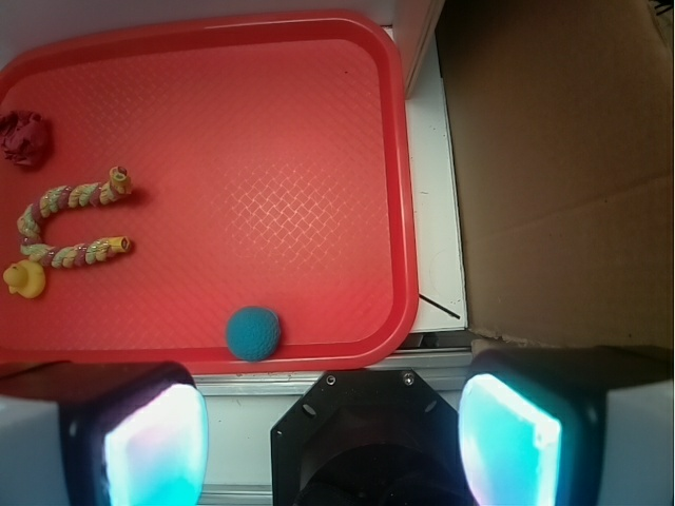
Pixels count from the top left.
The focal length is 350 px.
Less than 20 centimetres between the lens and the duck at (23, 277)?
[A] Yes
[B] No
Answer: B
60 centimetres: is point (458, 203) farther than that from the camera?
[A] No
[B] Yes
Answer: A
Does point (100, 119) or point (474, 166) sit farther from the camera?
[A] point (474, 166)
[B] point (100, 119)
Answer: B
Could you estimate how far point (196, 327) is from the camera?
[A] 192 centimetres
[B] 54 centimetres
[C] 102 centimetres
[D] 29 centimetres
Answer: D
Camera-to-point (204, 288) range?
[A] 17 centimetres
[B] 29 centimetres
[C] 49 centimetres
[D] 82 centimetres
Answer: B
What distance is point (72, 137) from the camera at?
[A] 50 centimetres
[B] 31 centimetres
Answer: B
I'd like the distance from the camera to point (226, 304).
[A] 127 centimetres
[B] 29 centimetres
[C] 61 centimetres
Answer: B
